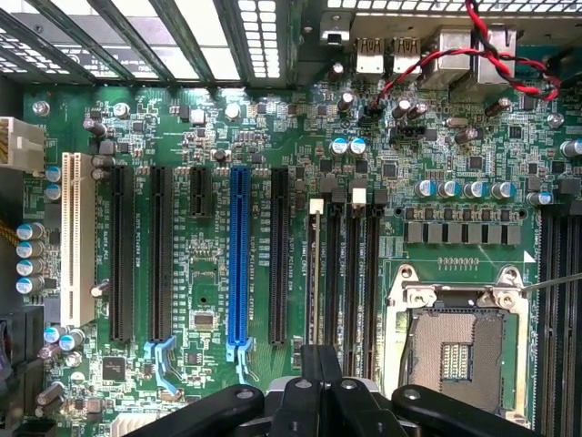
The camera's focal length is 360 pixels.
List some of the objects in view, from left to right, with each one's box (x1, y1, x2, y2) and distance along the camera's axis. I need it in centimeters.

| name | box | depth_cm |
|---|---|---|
| blue and silver capacitor | [15, 241, 45, 259] | 18.0 |
| blue and silver capacitor | [15, 275, 45, 295] | 18.0 |
| blue and silver capacitor | [16, 222, 45, 241] | 18.0 |
| blue and silver capacitor | [16, 259, 45, 277] | 18.0 |
| green computer motherboard | [25, 82, 580, 436] | 19.0 |
| blue and silver capacitor | [44, 326, 67, 343] | 18.1 |
| blue and silver capacitor | [45, 184, 62, 201] | 18.0 |
| blue and silver capacitor | [58, 330, 85, 351] | 18.2 |
| white expansion slot | [60, 153, 95, 327] | 17.3 |
| black expansion slot | [108, 166, 135, 341] | 18.1 |
| black expansion slot | [149, 167, 173, 341] | 18.0 |
| black expansion slot | [190, 166, 213, 218] | 17.9 |
| blue expansion slot | [226, 167, 251, 362] | 18.1 |
| black expansion slot | [268, 168, 290, 345] | 18.0 |
| black memory slot | [324, 203, 344, 347] | 17.9 |
| blue and silver capacitor | [329, 137, 348, 157] | 18.1 |
| black memory slot | [343, 205, 361, 376] | 18.7 |
| black memory slot | [362, 205, 384, 379] | 17.7 |
| blue and silver capacitor | [414, 179, 435, 198] | 18.2 |
| blue and silver capacitor | [463, 181, 487, 198] | 18.2 |

